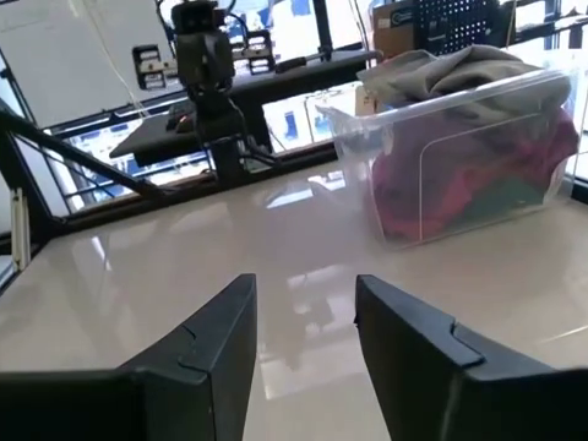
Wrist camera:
<question>Depth check: is the point at column 18, row 75 in front of the point at column 424, row 357 from the camera's point of view? Answer yes or no.</question>
<answer>no</answer>
<question>Can you tell how far the point at column 513, row 260 is from the camera in centimeters? A rough figure will do.</question>
<answer>I'd estimate 38 cm.</answer>
<question>Estimate how far from the lens the point at column 342, row 306 is. Use centimeters. A rough figure will do.</question>
<answer>It's 36 cm away.</answer>
<question>distance camera the point at column 382, row 157
Use centimeters. A rough figure will do.</question>
<answer>It's roughly 38 cm from the lens.</answer>
<question>Say which is nearer to the lens: the point at column 54, row 96 or the point at column 278, row 303.</question>
<answer>The point at column 278, row 303, it seems.</answer>
